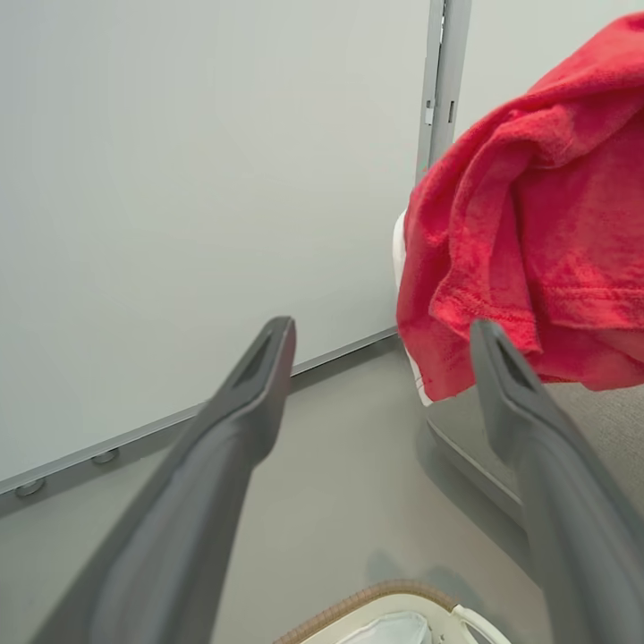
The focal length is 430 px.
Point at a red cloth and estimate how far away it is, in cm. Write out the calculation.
Pixel: (586, 207)
Edge pixels: (600, 33), (606, 388)
Size in pixels = sqrt((606 - 600)^2 + (388 - 33)^2) = 355 px
Actual size ≈ 14.8 cm
Depth = focal length * actual size / size in pixels = 430 * 14.8 / 355 = 17.9 cm
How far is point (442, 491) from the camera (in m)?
0.654
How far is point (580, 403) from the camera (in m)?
0.422
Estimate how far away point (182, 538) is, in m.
0.058
